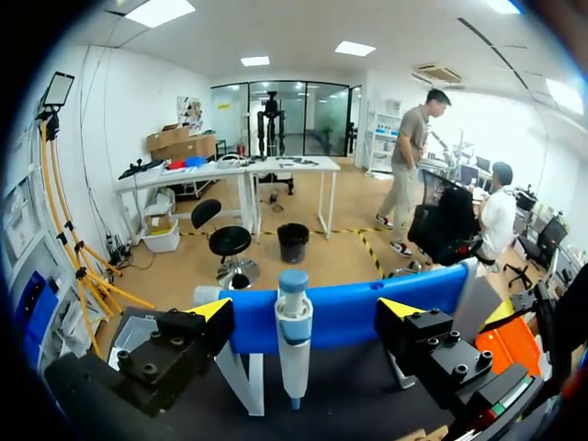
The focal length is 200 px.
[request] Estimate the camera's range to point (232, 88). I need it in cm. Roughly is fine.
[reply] 412
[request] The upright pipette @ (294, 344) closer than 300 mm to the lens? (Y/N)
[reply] Y
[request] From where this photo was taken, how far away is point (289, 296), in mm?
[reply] 114
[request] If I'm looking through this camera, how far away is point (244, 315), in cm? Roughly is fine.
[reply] 14
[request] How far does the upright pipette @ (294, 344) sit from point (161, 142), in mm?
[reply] 3075
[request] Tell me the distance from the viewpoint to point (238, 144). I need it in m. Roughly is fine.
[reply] 4.97
